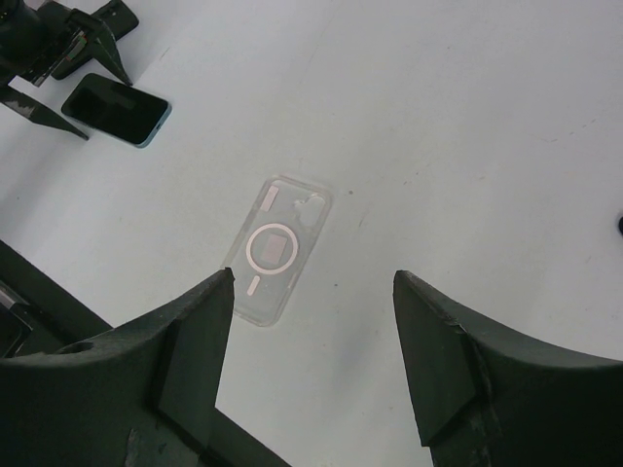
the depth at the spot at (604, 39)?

about 41.7 cm

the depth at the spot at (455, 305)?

about 10.5 cm

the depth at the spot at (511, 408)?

about 6.1 cm

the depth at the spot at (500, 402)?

about 6.4 cm

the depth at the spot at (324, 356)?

about 34.9 cm

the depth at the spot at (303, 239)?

about 39.1 cm

